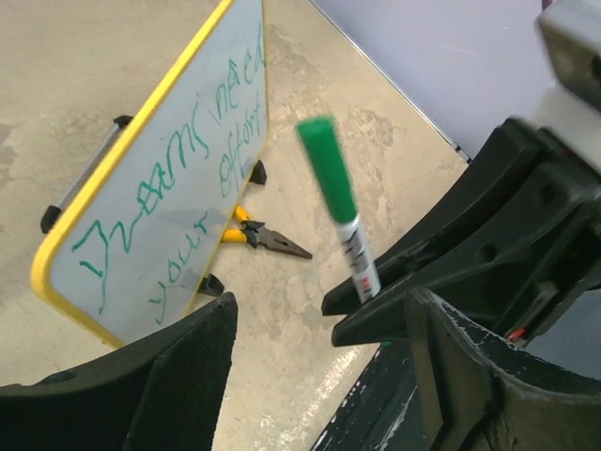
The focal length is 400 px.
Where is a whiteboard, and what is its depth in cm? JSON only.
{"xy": [132, 239], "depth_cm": 24.7}
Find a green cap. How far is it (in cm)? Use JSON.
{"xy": [315, 129], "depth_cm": 12.2}
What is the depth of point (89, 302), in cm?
22.0
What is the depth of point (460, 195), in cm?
18.7
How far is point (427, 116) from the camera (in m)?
0.744
